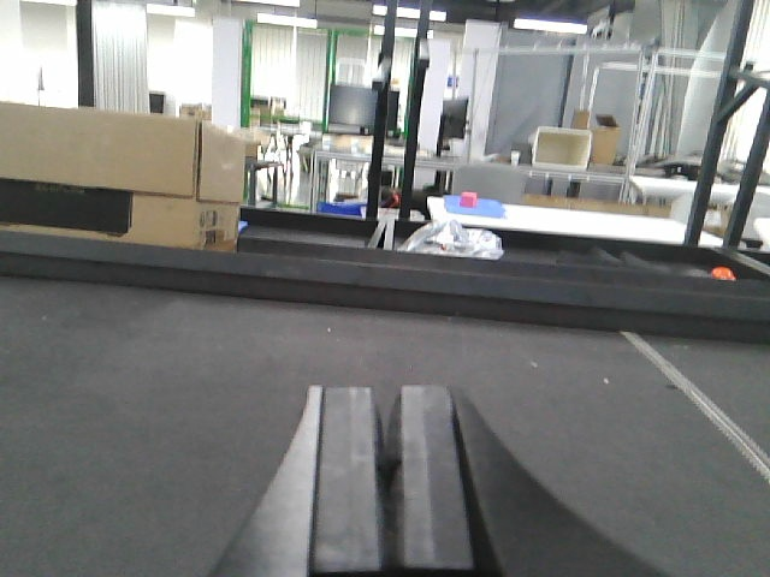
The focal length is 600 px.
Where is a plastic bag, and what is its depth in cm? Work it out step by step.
Position in the image: (445, 237)
Edge pixels: (412, 234), (500, 242)
Size in the image = √((500 - 412)² + (242 - 234)²) = 88 px
Actual size ≈ 27.6 cm
Depth = focal length · actual size / size in the image = 600 · 27.6 / 88 = 188.2 cm
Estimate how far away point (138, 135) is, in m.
1.009
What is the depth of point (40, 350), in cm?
78.3
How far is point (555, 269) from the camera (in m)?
1.296
